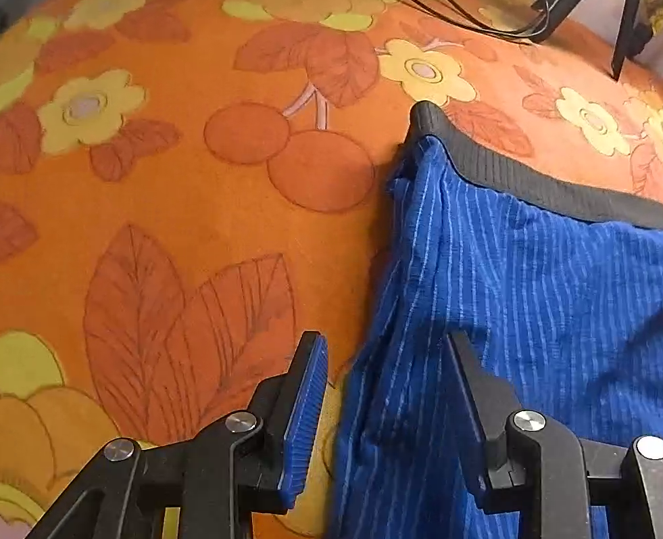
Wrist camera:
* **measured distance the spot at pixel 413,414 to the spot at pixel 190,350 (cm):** 7.8
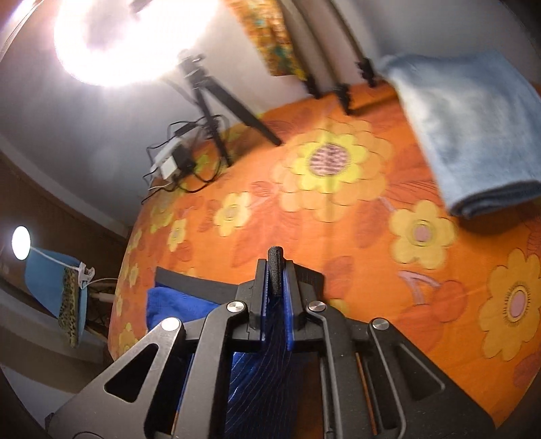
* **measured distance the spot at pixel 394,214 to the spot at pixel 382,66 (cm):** 23.1
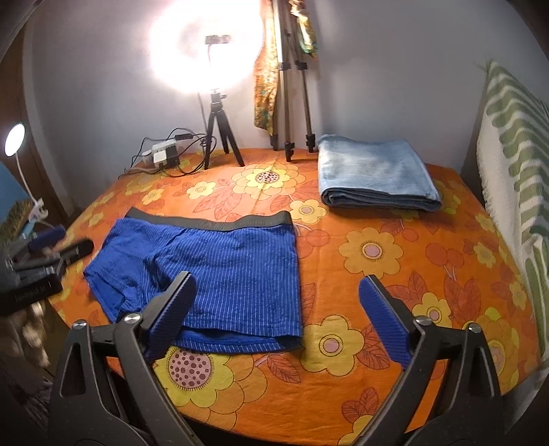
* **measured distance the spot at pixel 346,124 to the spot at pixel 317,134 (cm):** 8.9
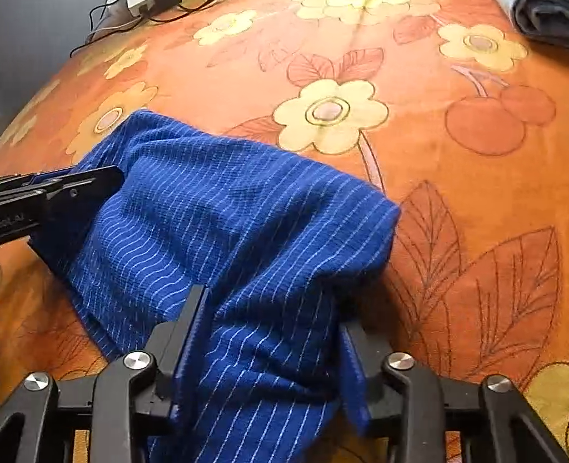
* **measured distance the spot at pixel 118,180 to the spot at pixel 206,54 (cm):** 16.7
